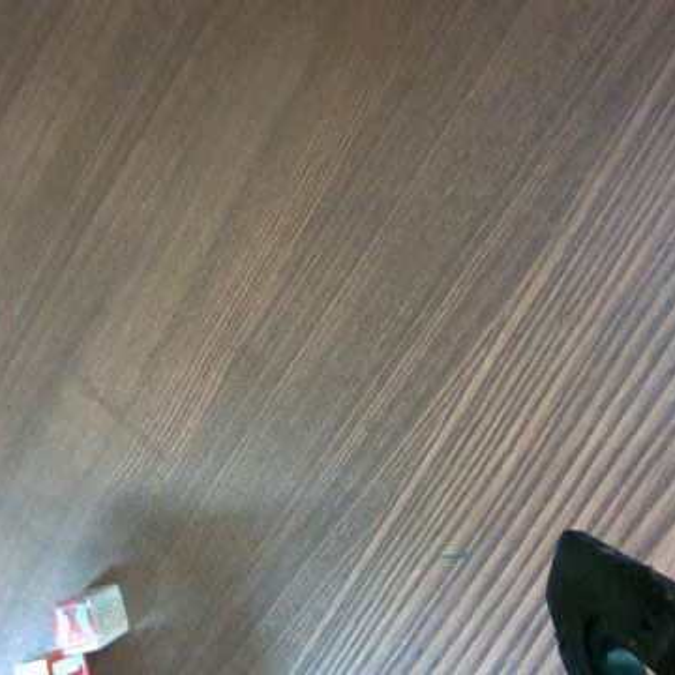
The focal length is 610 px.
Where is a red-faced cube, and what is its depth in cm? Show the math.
Position in the image: (77, 621)
Edge pixels: (52, 630), (125, 612)
Size in pixels = √((125 − 52)² + (630 − 612)²) = 75 px
Real size ≈ 4.2 cm
Depth = focal length × real size / size in pixels = 610 × 4.2 / 75 = 34.2 cm
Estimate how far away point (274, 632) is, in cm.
33.8
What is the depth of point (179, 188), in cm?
38.8
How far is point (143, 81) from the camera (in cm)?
40.7
